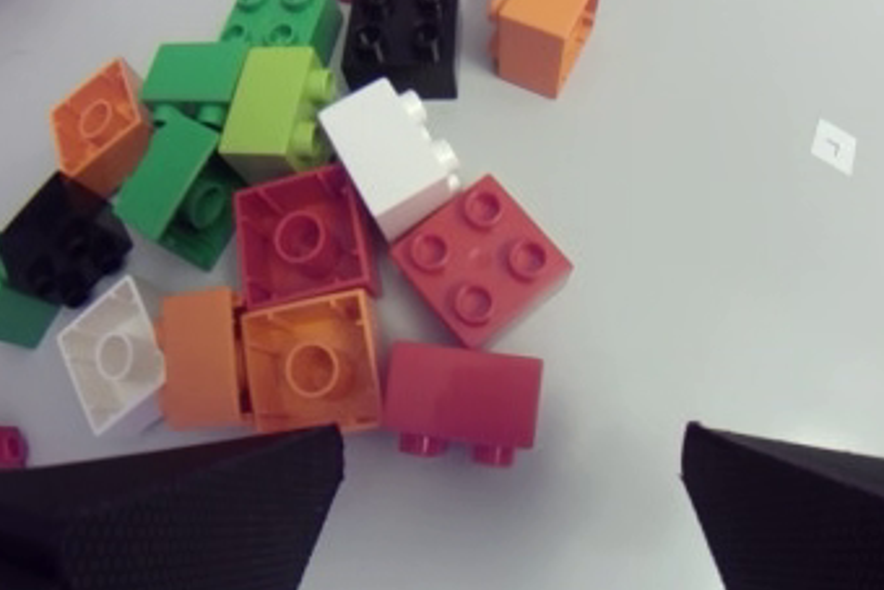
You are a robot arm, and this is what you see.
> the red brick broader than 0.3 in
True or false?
True.
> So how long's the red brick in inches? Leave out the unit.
1.3
